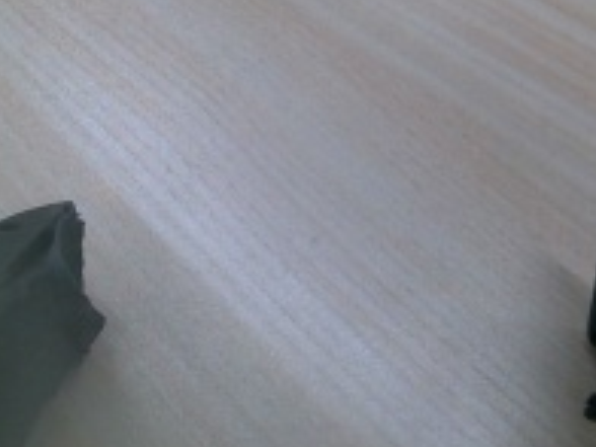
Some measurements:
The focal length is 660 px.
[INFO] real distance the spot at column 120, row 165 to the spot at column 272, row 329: 4.1 centimetres
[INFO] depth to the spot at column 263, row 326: 10.5 centimetres
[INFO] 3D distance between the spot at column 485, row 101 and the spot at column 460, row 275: 3.7 centimetres
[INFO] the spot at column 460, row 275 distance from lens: 11.0 centimetres
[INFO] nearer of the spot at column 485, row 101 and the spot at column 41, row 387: the spot at column 41, row 387
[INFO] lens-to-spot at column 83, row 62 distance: 12.9 centimetres
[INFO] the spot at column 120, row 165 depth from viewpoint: 11.8 centimetres
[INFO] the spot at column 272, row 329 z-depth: 10.5 centimetres
